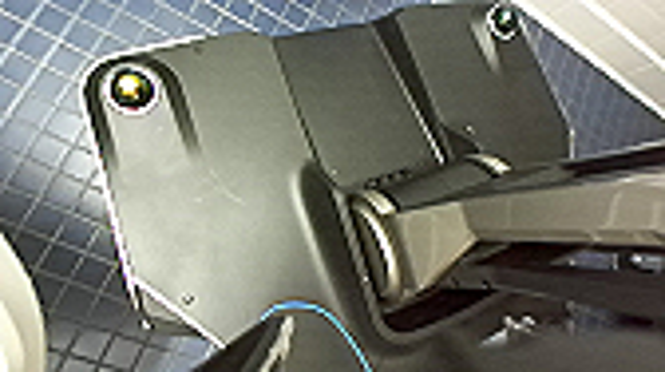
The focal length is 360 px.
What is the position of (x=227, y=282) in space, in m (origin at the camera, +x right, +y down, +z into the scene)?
(-0.104, 0.091, 0.367)

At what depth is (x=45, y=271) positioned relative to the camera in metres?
0.579

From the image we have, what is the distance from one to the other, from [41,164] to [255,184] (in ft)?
1.476

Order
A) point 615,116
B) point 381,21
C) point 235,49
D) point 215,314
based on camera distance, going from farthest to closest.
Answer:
point 615,116 → point 381,21 → point 235,49 → point 215,314

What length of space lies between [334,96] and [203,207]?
235 millimetres

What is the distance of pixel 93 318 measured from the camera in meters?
0.591

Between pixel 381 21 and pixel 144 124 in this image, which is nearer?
pixel 144 124

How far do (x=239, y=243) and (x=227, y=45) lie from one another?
0.789 ft

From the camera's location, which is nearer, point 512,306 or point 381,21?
point 512,306

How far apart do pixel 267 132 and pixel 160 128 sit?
0.115 metres

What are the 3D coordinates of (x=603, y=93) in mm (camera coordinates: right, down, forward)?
(792, -294, 1015)

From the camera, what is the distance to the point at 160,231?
1.187ft

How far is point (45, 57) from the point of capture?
60.9cm

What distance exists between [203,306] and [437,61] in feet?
1.444

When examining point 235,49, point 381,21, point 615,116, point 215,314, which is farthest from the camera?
point 615,116

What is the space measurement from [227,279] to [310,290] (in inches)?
3.53

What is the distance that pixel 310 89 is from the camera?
1.596 feet

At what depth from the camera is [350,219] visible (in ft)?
1.227

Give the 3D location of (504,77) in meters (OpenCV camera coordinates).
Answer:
(0.264, -0.177, 0.529)

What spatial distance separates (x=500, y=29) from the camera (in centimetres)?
54.0

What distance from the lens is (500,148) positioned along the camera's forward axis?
1.634ft

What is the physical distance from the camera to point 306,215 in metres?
0.402

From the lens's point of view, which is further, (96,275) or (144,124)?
(96,275)
